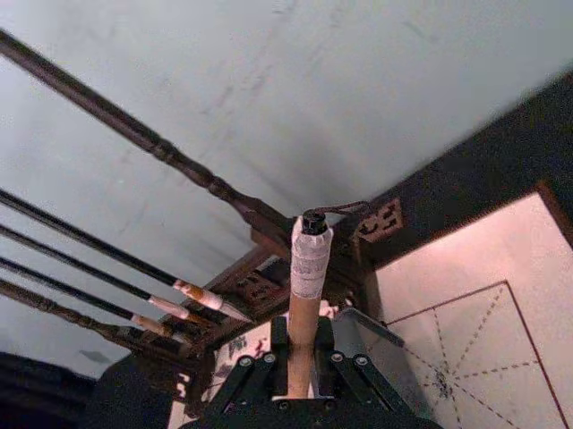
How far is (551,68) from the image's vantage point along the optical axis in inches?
10.51

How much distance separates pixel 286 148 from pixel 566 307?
0.802 ft

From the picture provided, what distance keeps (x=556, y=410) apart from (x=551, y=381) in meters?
0.013

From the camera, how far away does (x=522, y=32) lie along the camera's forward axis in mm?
252

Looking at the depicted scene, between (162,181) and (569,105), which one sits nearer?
(569,105)

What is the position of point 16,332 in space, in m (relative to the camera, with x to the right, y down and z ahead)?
(-0.562, 0.249, 0.733)

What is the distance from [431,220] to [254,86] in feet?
0.611

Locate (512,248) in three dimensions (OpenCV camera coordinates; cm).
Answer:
(14.6, 2.2, 22.4)

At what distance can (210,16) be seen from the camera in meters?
0.262

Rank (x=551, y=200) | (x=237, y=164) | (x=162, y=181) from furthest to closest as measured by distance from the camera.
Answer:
(x=162, y=181) → (x=237, y=164) → (x=551, y=200)

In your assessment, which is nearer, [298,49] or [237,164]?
[298,49]

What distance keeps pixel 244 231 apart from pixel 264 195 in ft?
0.229

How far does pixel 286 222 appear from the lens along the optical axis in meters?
0.255

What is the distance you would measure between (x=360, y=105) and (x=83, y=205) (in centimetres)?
34.5

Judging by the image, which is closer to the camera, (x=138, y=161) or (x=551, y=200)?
(x=551, y=200)

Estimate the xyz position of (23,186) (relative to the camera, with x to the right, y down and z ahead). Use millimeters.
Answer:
(-309, -34, 413)

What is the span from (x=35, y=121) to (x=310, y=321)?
13.77 inches

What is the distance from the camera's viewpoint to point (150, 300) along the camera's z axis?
310 mm

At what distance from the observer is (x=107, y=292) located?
0.580 m

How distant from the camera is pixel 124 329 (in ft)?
1.233

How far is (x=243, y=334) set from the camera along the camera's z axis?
425 millimetres

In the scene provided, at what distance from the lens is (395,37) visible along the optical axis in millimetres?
262

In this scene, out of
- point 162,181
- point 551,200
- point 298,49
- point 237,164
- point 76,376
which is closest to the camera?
point 551,200
